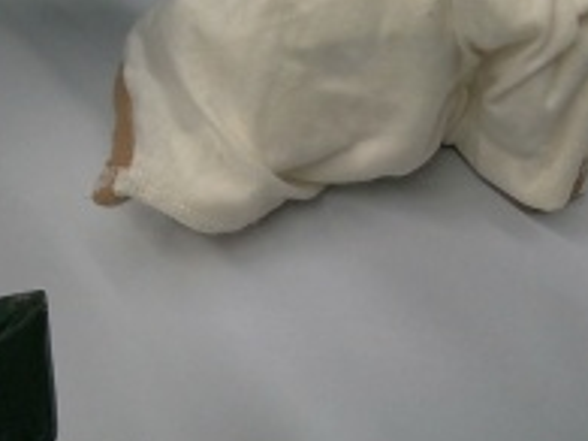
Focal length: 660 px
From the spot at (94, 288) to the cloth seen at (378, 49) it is 0.102 m.
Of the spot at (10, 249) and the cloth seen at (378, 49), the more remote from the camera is the spot at (10, 249).
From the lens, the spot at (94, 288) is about 0.188 m away.
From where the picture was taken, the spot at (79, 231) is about 0.204 m away.
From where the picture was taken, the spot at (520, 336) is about 0.161 m away.
